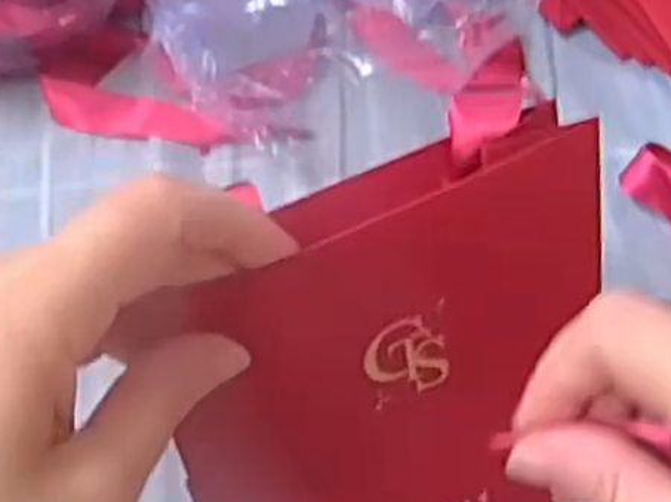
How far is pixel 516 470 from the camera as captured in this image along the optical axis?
0.777ft

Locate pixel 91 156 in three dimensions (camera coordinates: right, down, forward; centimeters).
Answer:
(-10.6, -4.1, 43.2)

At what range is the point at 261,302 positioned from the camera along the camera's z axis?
258 millimetres

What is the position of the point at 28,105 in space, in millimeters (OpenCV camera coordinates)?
(-137, -64, 447)

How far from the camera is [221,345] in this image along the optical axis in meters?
0.238

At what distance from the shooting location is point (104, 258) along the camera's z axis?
200 millimetres

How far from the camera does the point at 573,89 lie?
1.500 feet

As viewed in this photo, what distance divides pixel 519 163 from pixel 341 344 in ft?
0.230

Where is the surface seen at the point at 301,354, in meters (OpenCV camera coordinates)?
(-0.009, 0.029, 0.266)

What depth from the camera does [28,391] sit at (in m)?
0.191

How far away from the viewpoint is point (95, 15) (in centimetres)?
44.1

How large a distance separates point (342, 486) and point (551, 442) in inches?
3.14

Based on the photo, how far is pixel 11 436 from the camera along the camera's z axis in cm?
18.9

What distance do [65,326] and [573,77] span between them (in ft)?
1.074

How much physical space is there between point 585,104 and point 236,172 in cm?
16.3

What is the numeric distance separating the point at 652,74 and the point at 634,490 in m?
0.284

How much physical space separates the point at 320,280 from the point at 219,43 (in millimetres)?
185

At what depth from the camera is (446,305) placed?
27.7cm
